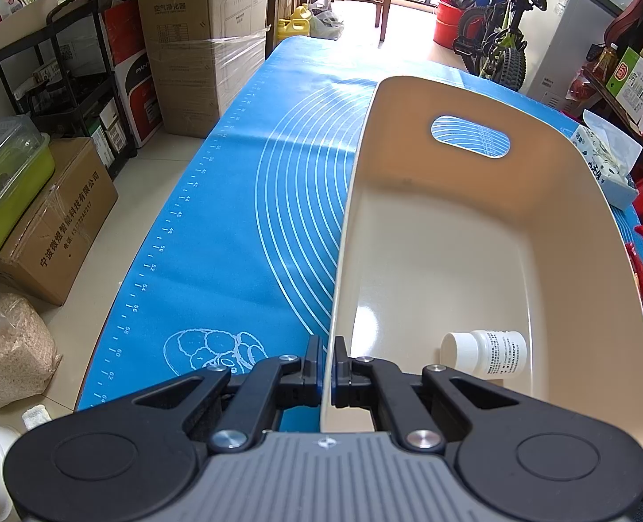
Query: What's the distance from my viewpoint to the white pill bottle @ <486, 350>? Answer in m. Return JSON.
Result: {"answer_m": 0.186}
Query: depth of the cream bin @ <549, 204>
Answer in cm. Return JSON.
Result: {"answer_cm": 26.1}
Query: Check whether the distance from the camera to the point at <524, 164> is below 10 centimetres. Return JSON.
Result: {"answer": false}
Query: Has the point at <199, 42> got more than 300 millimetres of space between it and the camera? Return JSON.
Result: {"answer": true}
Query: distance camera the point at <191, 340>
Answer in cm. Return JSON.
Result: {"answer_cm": 22.7}
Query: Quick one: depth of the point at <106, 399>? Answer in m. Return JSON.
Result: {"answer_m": 0.193}
